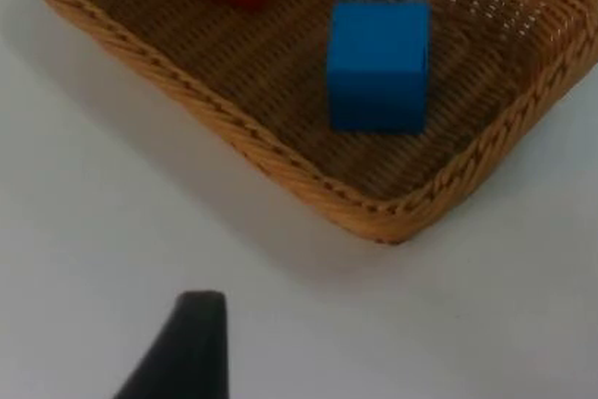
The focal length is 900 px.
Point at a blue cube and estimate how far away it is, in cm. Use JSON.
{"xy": [380, 40], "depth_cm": 45.6}
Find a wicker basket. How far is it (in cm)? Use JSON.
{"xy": [523, 21], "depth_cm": 50.0}
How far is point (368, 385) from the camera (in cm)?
40.7
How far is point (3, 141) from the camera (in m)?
0.511
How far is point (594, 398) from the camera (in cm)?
39.7
